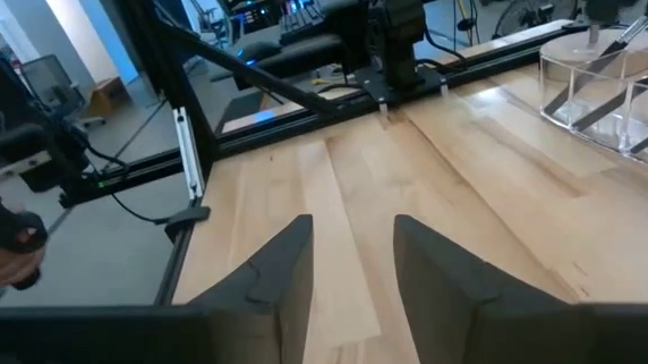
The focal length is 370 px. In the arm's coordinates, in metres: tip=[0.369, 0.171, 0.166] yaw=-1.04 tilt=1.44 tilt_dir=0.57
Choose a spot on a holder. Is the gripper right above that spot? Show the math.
Holder: at (608, 86)
Going straight down, the gripper lands: below the image
Gap right in the image ≈ 0.282 m
Gap up in the image ≈ 0.314 m
Image right, in the arm's axes = (cos(yaw), sin(yaw)) = (cos(-1.04), sin(-1.04)) = (0.506, -0.862)
Image up, in the arm's axes = (-sin(yaw), cos(yaw)) = (0.862, 0.506)
Move = gap right × image right + gap up × image up = 0.282 × (0.506, -0.862) + 0.314 × (0.862, 0.506) = (0.413, -0.084) m
New position = tip + move = (0.369, 0.171) + (0.413, -0.084) = (0.782, 0.087) m
Length of the move = √(0.413² + (-0.084)²) = 0.421 m
Lined up (within 0.02 m)? 0.421 ≥ 0.02, so no
